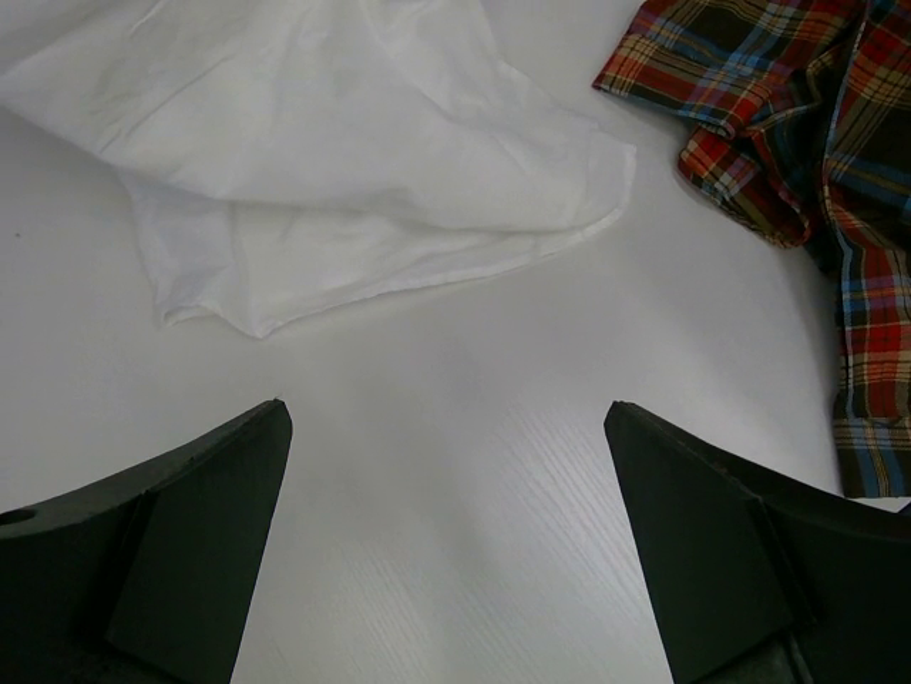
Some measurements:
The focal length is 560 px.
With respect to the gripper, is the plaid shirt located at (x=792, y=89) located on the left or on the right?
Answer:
right
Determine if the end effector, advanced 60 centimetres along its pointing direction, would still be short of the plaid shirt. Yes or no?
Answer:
no
